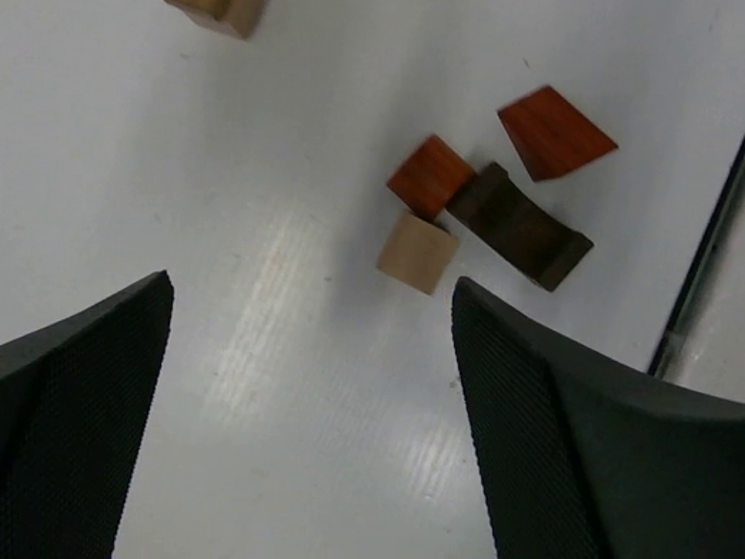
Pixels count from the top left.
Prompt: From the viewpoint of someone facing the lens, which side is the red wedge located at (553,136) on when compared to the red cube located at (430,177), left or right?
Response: left

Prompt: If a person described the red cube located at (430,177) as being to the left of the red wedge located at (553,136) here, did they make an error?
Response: no

